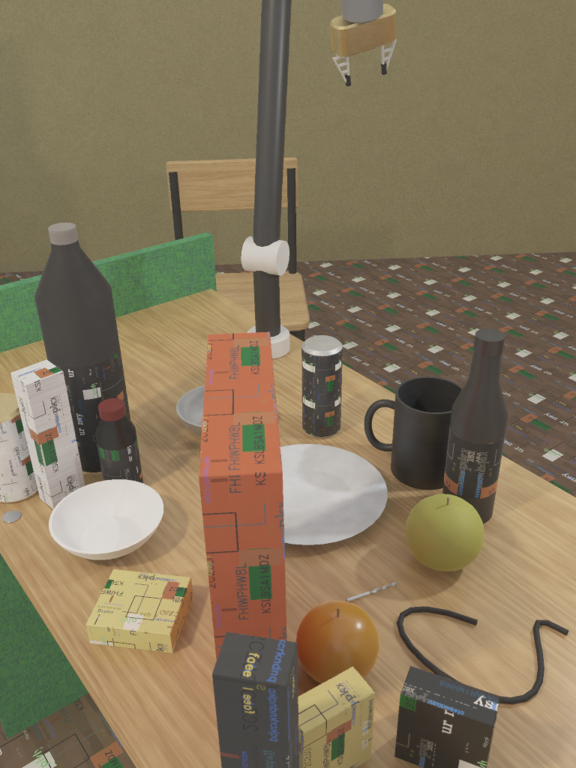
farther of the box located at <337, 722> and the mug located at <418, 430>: mug
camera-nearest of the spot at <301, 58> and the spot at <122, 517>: spot at <122, 517>
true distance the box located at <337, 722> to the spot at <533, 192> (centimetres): 368
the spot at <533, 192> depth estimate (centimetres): 383
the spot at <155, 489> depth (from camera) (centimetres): 94
